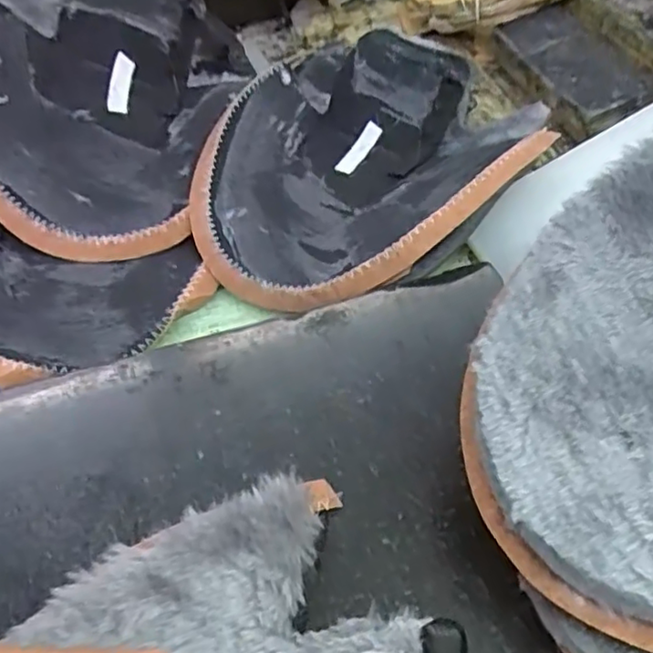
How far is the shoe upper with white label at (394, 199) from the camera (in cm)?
45.0
